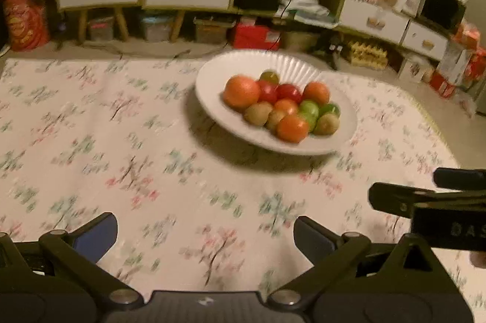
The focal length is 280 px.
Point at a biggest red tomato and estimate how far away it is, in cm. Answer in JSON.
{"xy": [286, 91], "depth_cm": 33.3}
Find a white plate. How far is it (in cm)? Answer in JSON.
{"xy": [217, 71], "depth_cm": 35.0}
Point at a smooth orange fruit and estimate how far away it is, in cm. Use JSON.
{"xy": [315, 91], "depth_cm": 32.3}
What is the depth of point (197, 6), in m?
1.053
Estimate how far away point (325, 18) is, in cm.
108.4
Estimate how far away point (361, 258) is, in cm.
7.5
